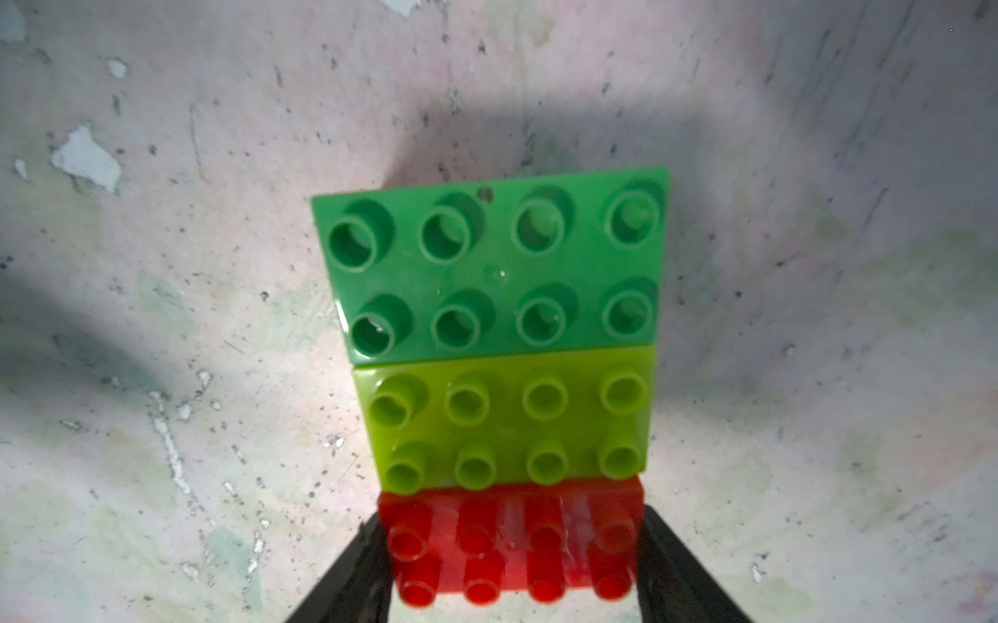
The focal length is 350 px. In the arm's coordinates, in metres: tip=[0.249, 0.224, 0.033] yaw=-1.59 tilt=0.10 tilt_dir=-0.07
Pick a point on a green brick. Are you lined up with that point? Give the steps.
Green brick: at (500, 407)
Where the gripper would land: (505, 520)
Gap right in the picture ≈ -0.002 m
Gap up in the picture ≈ 0.041 m
Picture right, in the arm's axes = (cos(yaw), sin(yaw)) = (cos(-1.59), sin(-1.59)) = (-0.019, -1.000)
Picture up, in the arm's axes = (-sin(yaw), cos(yaw)) = (1.000, -0.019)
Move = gap right × picture right + gap up × picture up = -0.002 × (-0.019, -1.000) + 0.041 × (1.000, -0.019) = (0.041, 0.001) m
New position = tip + move = (0.249, 0.224) + (0.041, 0.001) = (0.290, 0.225) m
Distance to move = √(0.041² + 0.001²) = 0.041 m
Lined up (within 0.02 m)? 0.041 ≥ 0.02, so no
